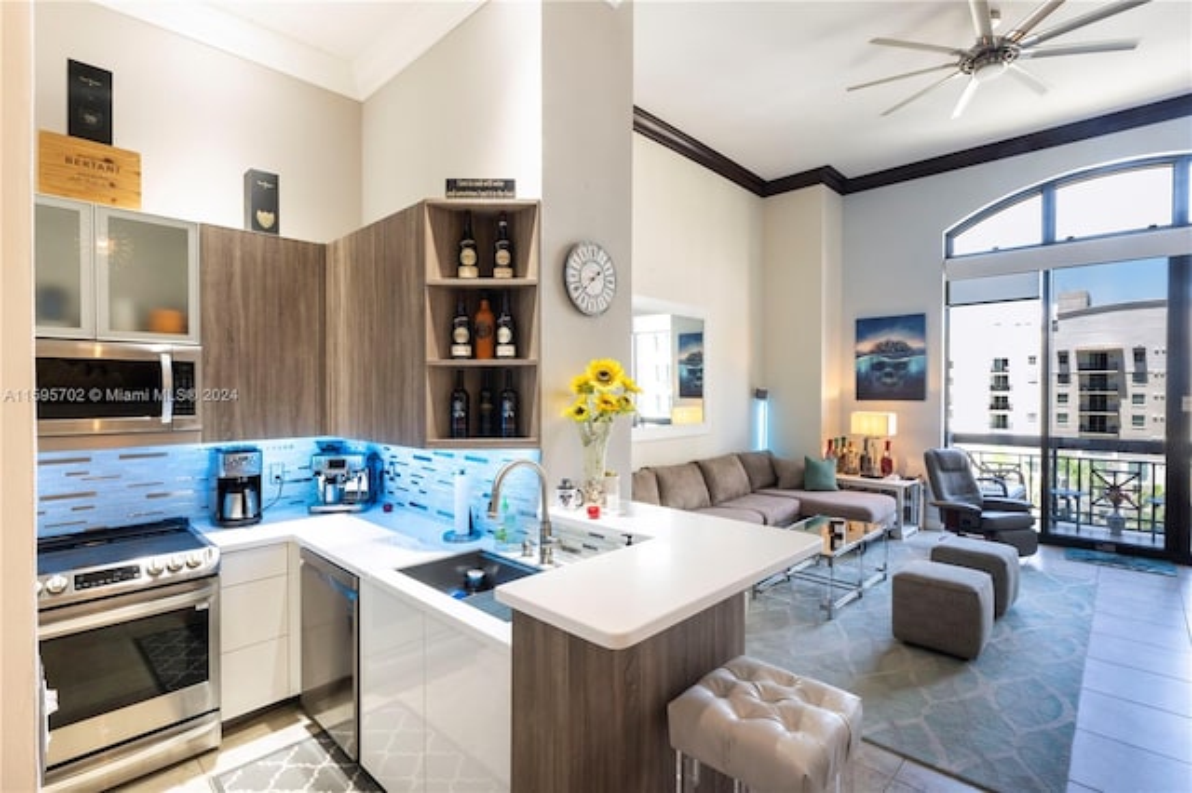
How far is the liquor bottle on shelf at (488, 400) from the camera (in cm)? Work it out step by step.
Endpoints: (486, 370), (486, 438)
Physical size: about 28.9 cm
Apparent size = 438 - 370 = 68 px
Focal length: about 550 px
Distance = focal length * physical size / apparent size = 550 * 28.9 / 68 = 233.8 cm
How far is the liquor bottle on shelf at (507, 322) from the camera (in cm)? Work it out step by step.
Endpoints: (505, 293), (505, 358)
Physical size: about 26.7 cm
Apparent size = 358 - 293 = 65 px
Distance = focal length * physical size / apparent size = 550 * 26.7 / 65 = 225.9 cm
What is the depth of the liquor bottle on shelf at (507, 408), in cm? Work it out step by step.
Endpoints: (509, 369), (508, 438)
Physical size: about 28.8 cm
Apparent size = sqrt((509 - 508)^2 + (438 - 369)^2) = 69 px
Distance = focal length * physical size / apparent size = 550 * 28.8 / 69 = 229.6 cm
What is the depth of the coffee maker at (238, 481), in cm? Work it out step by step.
Endpoints: (238, 446), (238, 526)
Physical size: about 39.1 cm
Apparent size = 526 - 446 = 80 px
Distance = focal length * physical size / apparent size = 550 * 39.1 / 80 = 268.8 cm
